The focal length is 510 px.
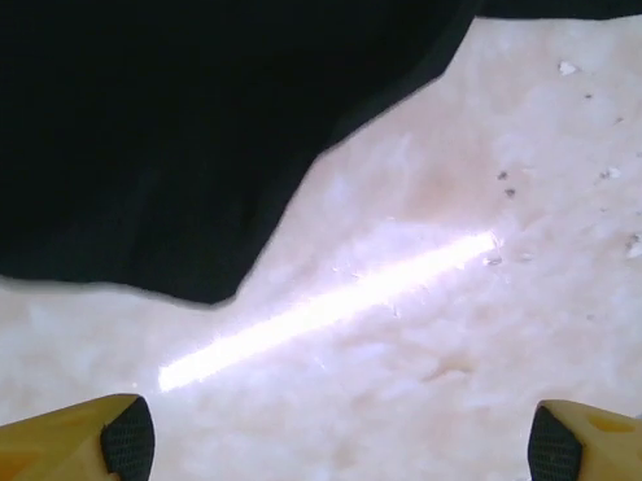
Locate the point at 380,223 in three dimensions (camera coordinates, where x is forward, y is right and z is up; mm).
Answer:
(201, 24, 7)

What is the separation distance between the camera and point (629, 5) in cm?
19.9

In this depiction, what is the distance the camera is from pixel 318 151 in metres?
0.18

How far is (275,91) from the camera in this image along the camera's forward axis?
0.17 m

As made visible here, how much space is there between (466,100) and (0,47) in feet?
0.52

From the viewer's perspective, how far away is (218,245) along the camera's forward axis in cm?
18.3

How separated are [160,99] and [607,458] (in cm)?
15.3

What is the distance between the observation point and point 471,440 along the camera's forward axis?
244mm

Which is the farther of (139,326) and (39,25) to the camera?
(139,326)

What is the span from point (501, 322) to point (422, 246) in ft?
0.19

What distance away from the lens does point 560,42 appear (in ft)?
0.66

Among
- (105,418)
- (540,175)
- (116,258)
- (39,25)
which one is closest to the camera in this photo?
(105,418)

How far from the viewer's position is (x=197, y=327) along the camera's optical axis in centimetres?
19.3

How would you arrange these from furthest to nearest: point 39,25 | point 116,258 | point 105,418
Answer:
point 116,258 → point 39,25 → point 105,418

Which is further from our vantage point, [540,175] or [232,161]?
[540,175]

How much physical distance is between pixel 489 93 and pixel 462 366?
120mm

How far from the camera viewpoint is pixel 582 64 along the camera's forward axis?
0.675 ft

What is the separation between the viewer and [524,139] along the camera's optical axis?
208 millimetres

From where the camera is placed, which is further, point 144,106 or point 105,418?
point 144,106

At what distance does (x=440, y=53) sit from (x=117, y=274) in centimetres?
13.9

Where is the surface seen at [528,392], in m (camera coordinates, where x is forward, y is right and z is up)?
(0.246, 0.102, -0.074)

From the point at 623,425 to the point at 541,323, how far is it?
0.17 m

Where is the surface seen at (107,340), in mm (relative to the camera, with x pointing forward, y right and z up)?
(185, -77, -36)
